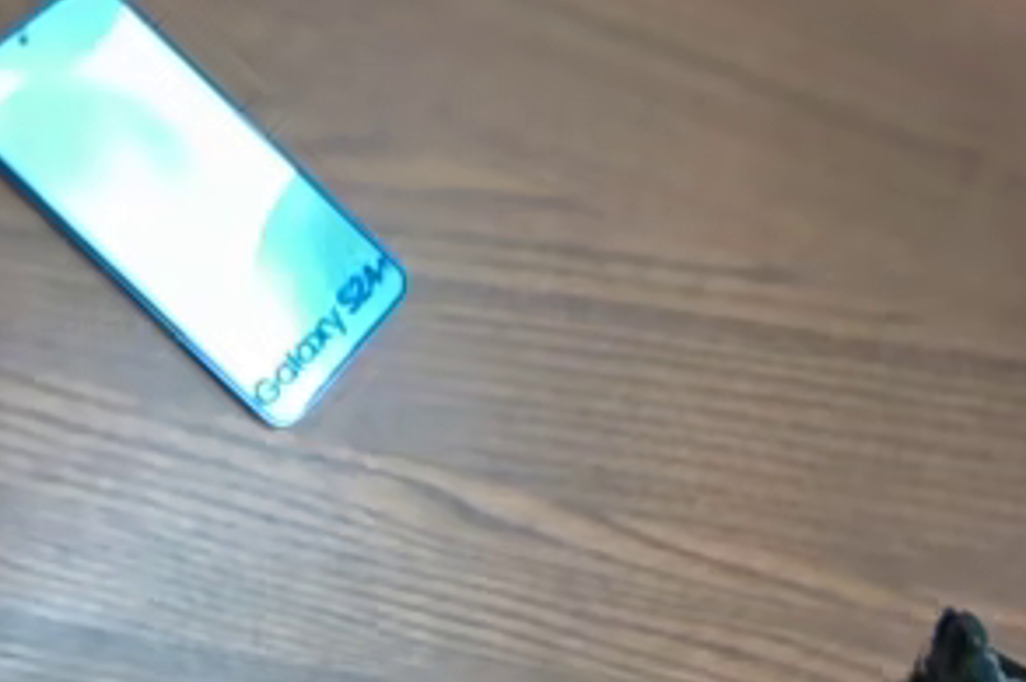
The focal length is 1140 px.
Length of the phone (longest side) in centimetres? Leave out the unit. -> 15.7
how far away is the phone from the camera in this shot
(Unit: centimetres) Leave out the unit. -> 38.0
